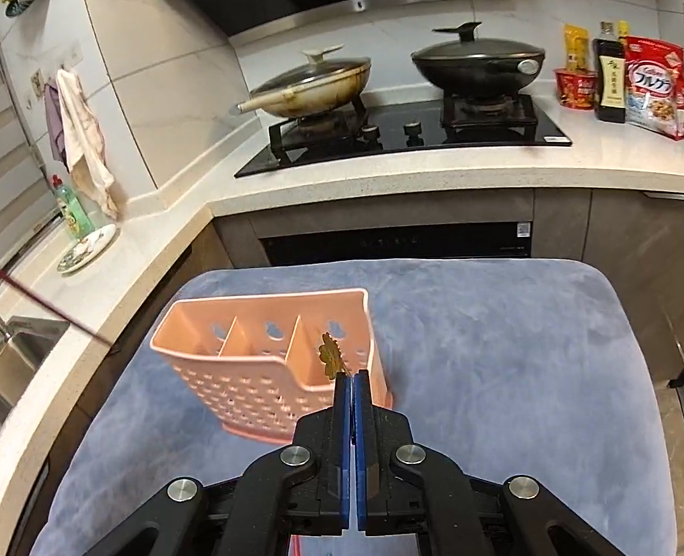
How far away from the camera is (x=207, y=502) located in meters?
0.07

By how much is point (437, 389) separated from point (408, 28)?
3.423ft

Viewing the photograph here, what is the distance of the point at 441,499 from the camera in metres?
0.06

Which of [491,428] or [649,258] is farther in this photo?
[649,258]

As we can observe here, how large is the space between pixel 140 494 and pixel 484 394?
15.58 inches

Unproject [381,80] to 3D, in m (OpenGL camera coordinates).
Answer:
(0.122, 0.637, -1.036)

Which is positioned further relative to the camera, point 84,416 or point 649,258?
point 649,258

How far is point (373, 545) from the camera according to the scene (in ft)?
0.79

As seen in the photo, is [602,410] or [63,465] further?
[63,465]

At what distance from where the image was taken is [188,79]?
2.803ft

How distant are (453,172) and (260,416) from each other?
1.641 feet

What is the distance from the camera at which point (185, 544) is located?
50mm

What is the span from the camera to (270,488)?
6.6 centimetres

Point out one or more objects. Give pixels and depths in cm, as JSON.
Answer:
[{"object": "blue-grey mat", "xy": [497, 369], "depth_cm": 34.5}, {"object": "pink perforated utensil caddy", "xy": [258, 363], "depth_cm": 24.4}]

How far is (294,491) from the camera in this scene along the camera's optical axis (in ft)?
0.23

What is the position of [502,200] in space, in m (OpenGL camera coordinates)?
(0.296, 0.146, -0.612)

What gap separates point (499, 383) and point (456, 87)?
2.133 ft

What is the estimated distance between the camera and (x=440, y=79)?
70.1 cm
